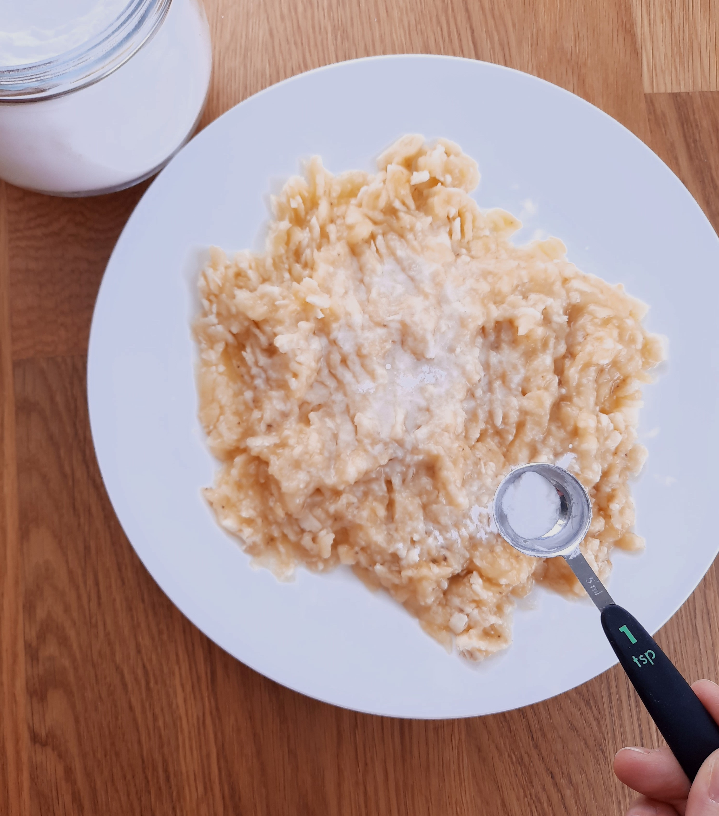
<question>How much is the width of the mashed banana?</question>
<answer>~17.5 centimeters.</answer>
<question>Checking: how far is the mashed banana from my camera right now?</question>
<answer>~35.3 centimeters.</answer>
